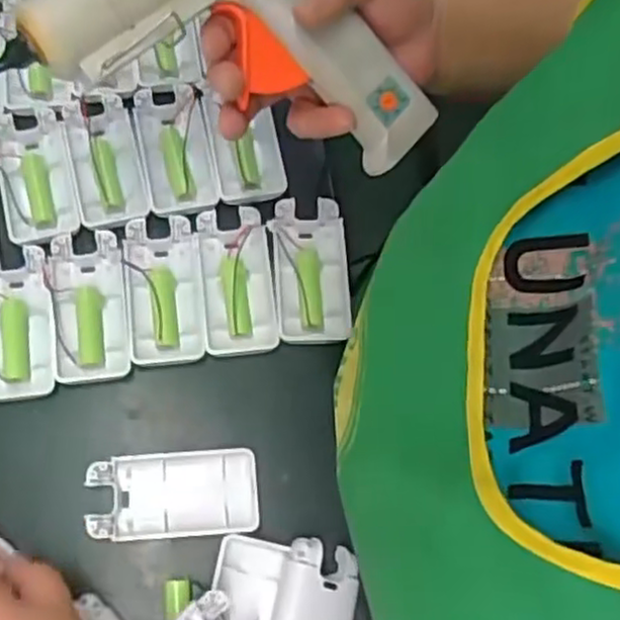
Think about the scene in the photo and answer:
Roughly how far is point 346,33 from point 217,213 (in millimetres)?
151

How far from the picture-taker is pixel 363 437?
330 millimetres

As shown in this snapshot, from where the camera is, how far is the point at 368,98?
375 millimetres

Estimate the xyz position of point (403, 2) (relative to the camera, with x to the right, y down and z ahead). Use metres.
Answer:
(0.047, -0.158, 0.374)

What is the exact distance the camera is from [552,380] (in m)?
0.279

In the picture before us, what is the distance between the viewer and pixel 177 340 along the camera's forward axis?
440 millimetres

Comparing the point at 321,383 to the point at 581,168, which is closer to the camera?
the point at 581,168

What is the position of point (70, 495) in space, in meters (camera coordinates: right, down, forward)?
(-0.139, 0.107, 0.414)

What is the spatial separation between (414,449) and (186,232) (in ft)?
0.734

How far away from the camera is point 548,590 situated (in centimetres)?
25.2

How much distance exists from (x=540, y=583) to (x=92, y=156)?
360mm

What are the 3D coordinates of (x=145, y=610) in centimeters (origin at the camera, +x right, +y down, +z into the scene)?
(-9.0, 16.3, 39.6)

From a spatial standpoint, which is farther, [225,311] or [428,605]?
[225,311]

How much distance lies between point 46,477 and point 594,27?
0.360 metres

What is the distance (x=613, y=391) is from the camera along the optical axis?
25.3cm

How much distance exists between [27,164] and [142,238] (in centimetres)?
9.3

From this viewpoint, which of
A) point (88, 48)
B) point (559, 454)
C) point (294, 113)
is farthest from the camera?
point (294, 113)

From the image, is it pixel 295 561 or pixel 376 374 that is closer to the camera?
pixel 376 374

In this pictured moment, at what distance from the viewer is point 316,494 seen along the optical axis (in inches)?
17.03

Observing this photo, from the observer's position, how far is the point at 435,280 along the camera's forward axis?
0.321m

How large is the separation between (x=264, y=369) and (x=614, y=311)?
0.765 feet

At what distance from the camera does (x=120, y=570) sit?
15.85 inches

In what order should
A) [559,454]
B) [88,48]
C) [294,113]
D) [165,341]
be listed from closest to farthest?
[559,454] → [88,48] → [294,113] → [165,341]
